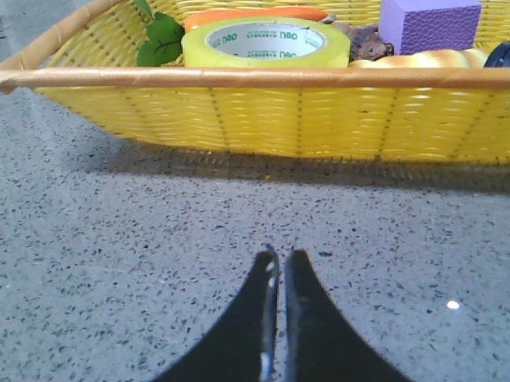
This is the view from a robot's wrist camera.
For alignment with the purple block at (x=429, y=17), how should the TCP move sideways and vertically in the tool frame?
For a straight-on approach to the purple block at (x=429, y=17), shift the end effector 11 centimeters to the right and 6 centimeters up.
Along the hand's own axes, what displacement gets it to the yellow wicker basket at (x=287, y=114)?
The displacement from the fingertips to the yellow wicker basket at (x=287, y=114) in the end-effector frame is 0 centimeters to the right, 2 centimeters up and 12 centimeters forward.
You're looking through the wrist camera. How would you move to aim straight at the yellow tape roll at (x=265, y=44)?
To face the yellow tape roll at (x=265, y=44) head-on, the hand should translate 1 centimeter to the left and 4 centimeters up.
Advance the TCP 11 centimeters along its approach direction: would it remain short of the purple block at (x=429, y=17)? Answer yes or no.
yes
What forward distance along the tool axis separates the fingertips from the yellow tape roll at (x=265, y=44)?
The forward distance from the fingertips along the tool axis to the yellow tape roll at (x=265, y=44) is 23 centimeters.
